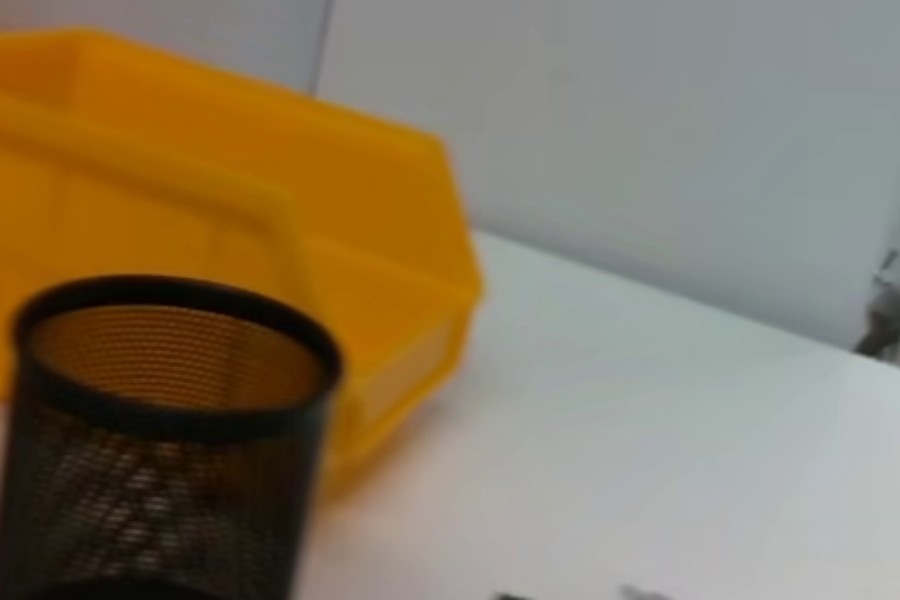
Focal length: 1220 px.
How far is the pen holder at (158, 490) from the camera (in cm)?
28.7
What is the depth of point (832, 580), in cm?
48.8
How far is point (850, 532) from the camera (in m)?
0.53
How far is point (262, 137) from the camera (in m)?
0.54
